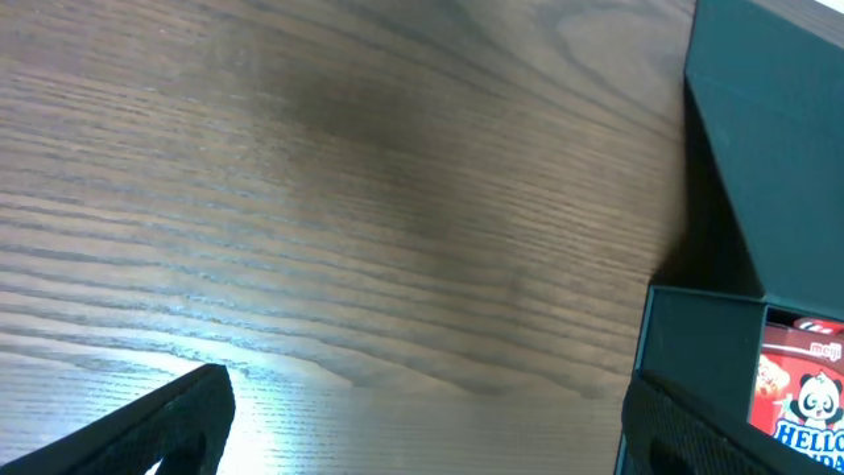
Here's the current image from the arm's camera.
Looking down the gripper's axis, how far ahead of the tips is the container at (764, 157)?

23 centimeters.

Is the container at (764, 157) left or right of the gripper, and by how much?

24 centimeters right.

